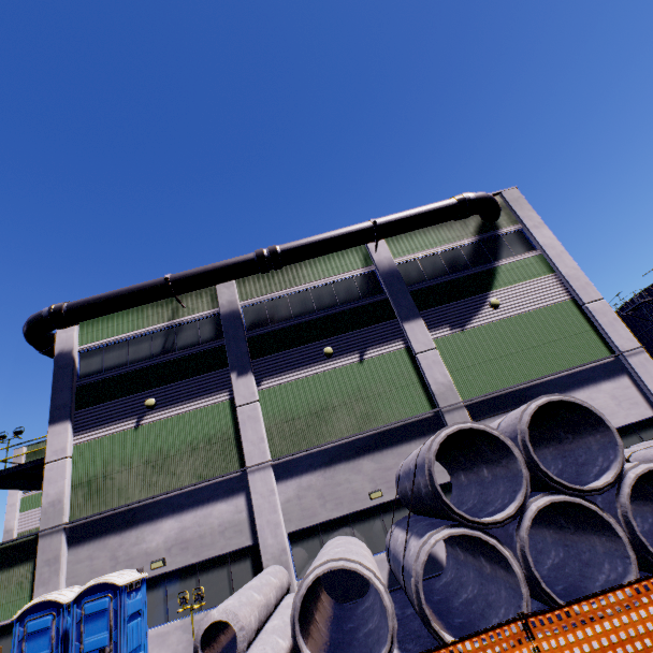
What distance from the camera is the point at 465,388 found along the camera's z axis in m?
14.4

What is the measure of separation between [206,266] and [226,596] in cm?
1301

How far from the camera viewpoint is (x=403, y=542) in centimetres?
826

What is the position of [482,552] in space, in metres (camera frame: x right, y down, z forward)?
(3.46, 5.02, 7.62)

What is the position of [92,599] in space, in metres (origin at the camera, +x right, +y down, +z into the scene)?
(-6.96, 8.14, 10.01)

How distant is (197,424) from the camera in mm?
14329

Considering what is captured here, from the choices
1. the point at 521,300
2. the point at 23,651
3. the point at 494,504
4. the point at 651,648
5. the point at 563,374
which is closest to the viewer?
the point at 651,648

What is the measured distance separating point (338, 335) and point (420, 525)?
8.97 metres

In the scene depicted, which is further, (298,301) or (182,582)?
(298,301)

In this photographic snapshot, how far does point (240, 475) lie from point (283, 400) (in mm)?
3338

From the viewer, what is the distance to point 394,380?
14.7 m

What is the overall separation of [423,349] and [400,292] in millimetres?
3056

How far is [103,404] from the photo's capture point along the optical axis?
49.2 ft

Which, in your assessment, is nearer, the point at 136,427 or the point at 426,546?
the point at 426,546

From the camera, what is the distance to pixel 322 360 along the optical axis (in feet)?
50.3

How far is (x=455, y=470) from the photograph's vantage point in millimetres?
11105

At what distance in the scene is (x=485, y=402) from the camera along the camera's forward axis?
14054 mm

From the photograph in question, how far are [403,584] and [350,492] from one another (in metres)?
5.32

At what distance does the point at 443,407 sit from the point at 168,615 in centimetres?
1225

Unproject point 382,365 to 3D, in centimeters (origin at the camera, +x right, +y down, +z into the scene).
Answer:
(245, 172, 1504)

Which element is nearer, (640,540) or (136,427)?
(640,540)

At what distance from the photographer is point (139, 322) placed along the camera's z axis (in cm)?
1681

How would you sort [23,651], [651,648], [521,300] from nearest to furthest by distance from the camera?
1. [651,648]
2. [23,651]
3. [521,300]
